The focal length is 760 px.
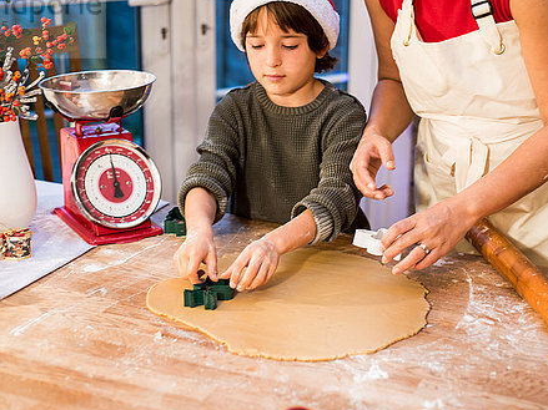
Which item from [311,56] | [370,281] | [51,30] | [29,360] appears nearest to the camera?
[29,360]

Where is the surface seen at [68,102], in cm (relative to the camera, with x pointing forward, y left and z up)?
(160, 43, 21)

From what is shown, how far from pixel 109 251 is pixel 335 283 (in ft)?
1.62

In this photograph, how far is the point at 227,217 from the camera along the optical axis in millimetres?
1835

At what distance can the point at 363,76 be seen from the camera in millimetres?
2965

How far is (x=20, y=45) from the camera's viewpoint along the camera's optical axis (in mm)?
2105

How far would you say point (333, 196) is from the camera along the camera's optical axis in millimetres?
1612

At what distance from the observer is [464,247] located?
5.96 ft

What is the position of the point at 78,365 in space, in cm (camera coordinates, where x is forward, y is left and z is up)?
(116, 30, -24)

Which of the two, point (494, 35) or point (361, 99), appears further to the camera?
point (361, 99)

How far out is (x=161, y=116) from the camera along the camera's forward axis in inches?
117

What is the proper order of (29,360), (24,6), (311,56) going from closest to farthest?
(29,360) < (311,56) < (24,6)

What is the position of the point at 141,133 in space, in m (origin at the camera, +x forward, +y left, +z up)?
(3.00, 0.52, 0.28)

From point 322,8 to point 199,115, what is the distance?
1374 mm

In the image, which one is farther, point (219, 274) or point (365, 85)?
point (365, 85)

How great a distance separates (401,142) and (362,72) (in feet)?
1.05

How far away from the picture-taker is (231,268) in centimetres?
138

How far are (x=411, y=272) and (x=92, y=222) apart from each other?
0.68 m

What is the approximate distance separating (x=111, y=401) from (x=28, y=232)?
24.1 inches

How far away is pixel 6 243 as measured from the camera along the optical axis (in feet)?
5.08

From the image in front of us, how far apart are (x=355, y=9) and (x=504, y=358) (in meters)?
2.00

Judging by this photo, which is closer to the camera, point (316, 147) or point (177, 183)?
point (316, 147)

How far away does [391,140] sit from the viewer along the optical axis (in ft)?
5.68
